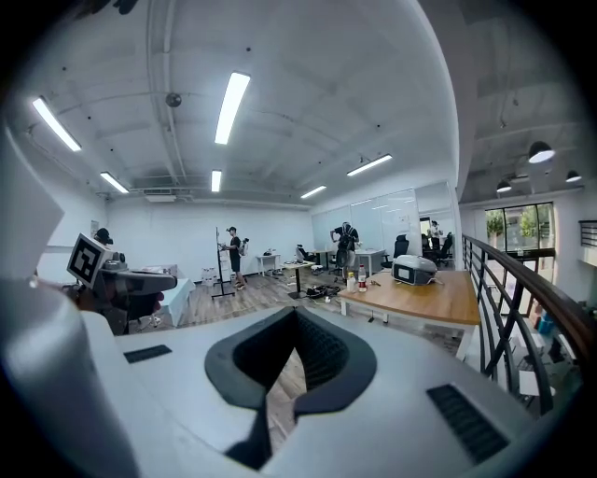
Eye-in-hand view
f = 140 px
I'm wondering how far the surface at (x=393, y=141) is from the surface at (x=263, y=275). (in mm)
Roughly 6135 millimetres
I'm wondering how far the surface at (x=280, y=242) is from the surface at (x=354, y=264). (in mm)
Roughly 3162 millimetres
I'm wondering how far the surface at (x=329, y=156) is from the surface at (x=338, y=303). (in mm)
Roughly 4224 millimetres
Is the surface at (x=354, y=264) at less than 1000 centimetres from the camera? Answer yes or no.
Yes
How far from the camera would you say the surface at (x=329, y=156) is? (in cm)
Roughly 414.5 centimetres
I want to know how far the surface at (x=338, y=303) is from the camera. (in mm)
Roughly 2499 millimetres
